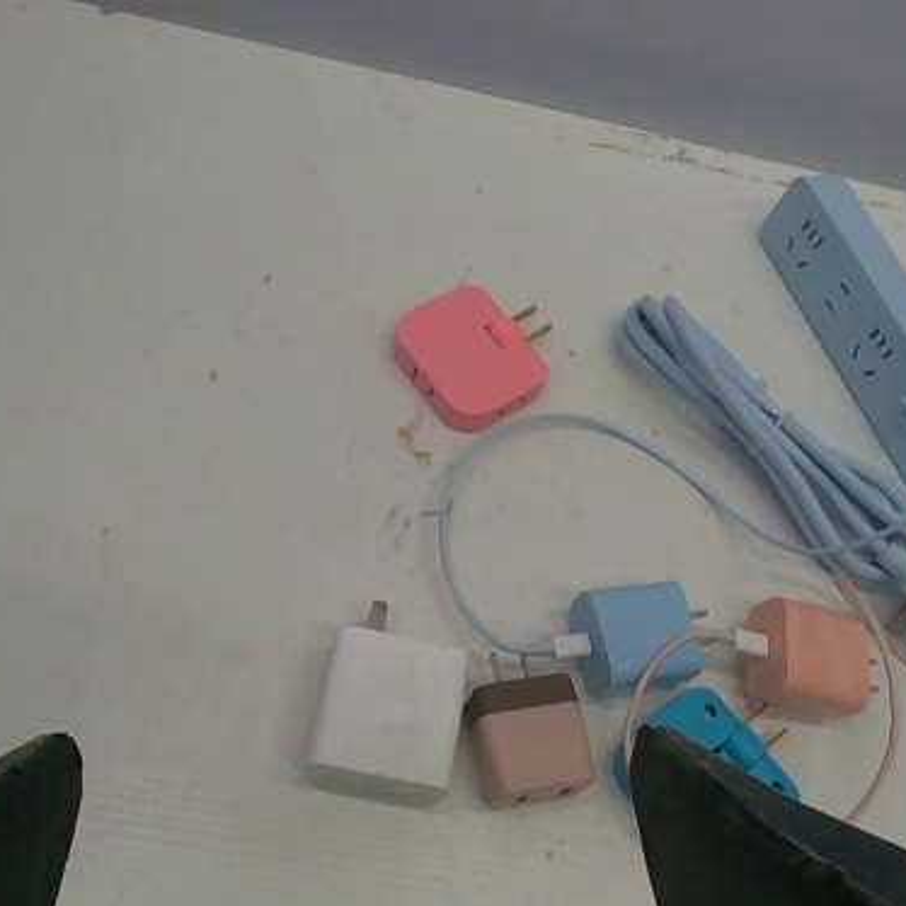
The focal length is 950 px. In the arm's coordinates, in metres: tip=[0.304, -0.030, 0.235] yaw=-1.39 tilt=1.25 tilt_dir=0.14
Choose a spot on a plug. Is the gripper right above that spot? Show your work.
Plug: at (468, 352)
Spot straight below the gripper: (315, 892)
Gap right in the image ≈ 0.061 m
Gap up in the image ≈ 0.238 m
Image right, in the arm's axes = (cos(yaw), sin(yaw)) = (cos(-1.39), sin(-1.39)) = (0.180, -0.984)
Image up, in the arm's axes = (-sin(yaw), cos(yaw)) = (0.984, 0.180)
Move = gap right * image right + gap up * image up = 0.061 * (0.180, -0.984) + 0.238 * (0.984, 0.180) = (0.245, -0.017) m
New position = tip + move = (0.304, -0.030) + (0.245, -0.017) = (0.549, -0.047) m
Distance to move = sqrt(0.245^2 + (-0.017)^2) = 0.246 m
Lined up (within 0.02 m)? 0.246 >= 0.02, so no
